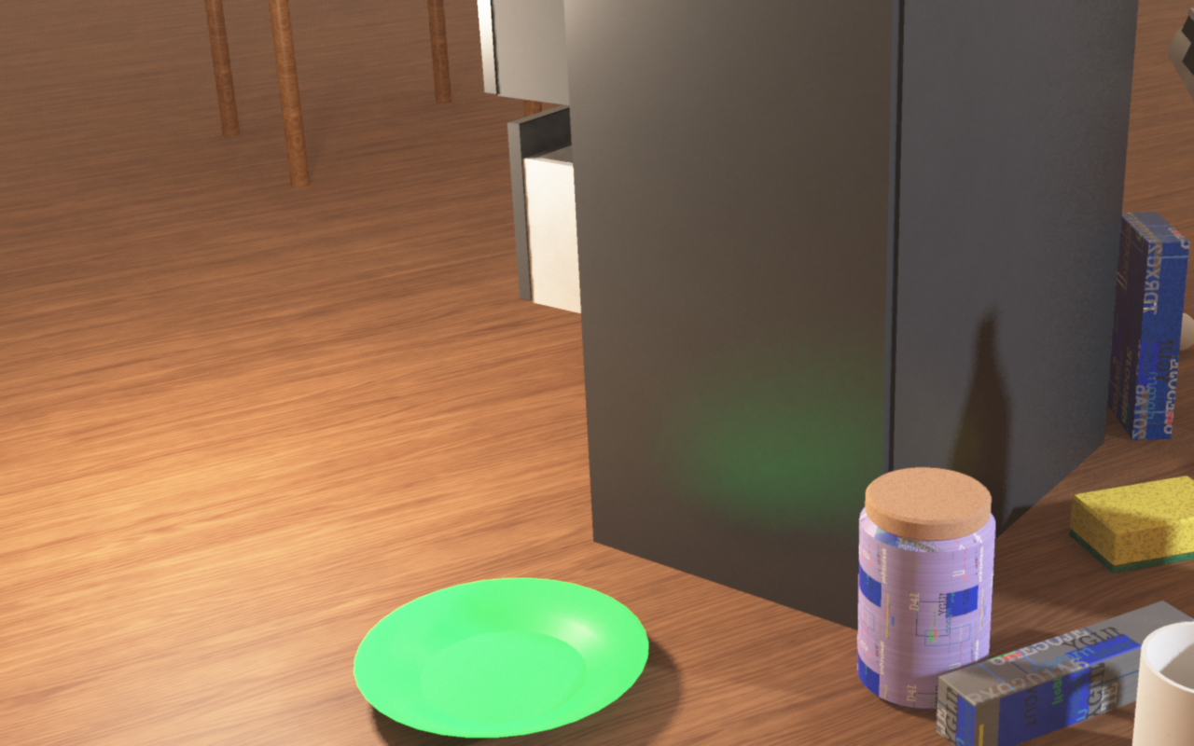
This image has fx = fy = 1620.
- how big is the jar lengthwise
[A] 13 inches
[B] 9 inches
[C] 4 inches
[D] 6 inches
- [D] 6 inches
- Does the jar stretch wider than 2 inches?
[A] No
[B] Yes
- [B] Yes
